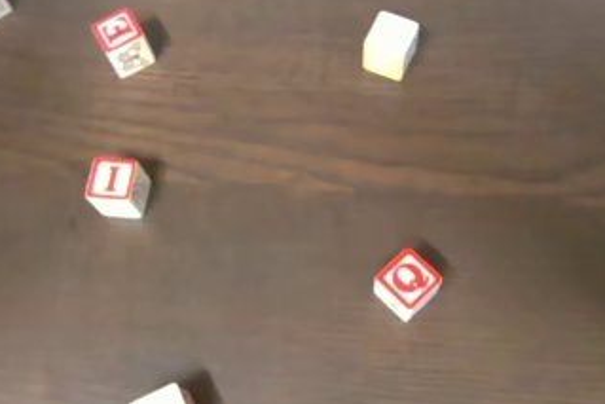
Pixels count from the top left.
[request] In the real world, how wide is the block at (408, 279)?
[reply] 3.6cm
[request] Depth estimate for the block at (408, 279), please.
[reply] 37.3cm
